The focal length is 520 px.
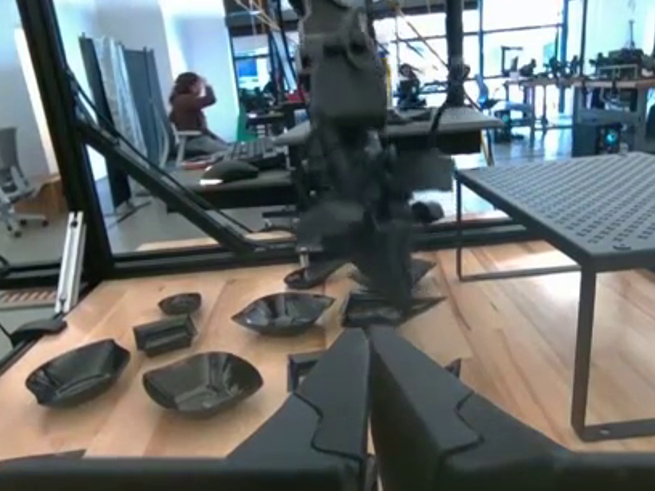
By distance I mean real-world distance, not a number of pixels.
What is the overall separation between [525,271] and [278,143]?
64.8 cm

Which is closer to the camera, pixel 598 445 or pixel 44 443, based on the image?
pixel 598 445

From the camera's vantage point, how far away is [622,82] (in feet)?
13.37

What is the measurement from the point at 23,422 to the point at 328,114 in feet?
1.20

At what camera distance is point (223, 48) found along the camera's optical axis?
4.40 metres

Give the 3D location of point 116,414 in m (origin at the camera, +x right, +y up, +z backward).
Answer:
(-0.179, -0.143, -0.433)

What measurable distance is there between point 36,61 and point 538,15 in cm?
438.4

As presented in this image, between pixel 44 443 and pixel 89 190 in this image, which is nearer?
pixel 44 443

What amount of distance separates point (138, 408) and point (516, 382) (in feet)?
1.05

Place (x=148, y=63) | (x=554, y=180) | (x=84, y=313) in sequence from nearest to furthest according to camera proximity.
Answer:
(x=554, y=180) → (x=84, y=313) → (x=148, y=63)

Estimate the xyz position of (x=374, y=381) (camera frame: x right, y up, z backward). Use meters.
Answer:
(0.008, -0.022, -0.086)

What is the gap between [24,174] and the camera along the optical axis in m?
4.62

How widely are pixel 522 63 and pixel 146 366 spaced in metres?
4.48

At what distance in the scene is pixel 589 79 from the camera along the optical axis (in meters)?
4.17

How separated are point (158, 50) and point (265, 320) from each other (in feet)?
14.84

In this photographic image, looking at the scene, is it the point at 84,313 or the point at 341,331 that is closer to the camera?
the point at 341,331

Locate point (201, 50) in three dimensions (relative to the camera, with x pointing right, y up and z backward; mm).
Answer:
(-1070, 1648, -4433)

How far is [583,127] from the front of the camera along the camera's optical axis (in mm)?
4216

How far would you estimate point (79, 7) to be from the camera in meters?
4.31

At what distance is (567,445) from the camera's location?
0.35m

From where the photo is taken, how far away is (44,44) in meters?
0.68

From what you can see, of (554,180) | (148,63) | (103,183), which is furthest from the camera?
(148,63)

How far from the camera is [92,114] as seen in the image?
72.5 centimetres
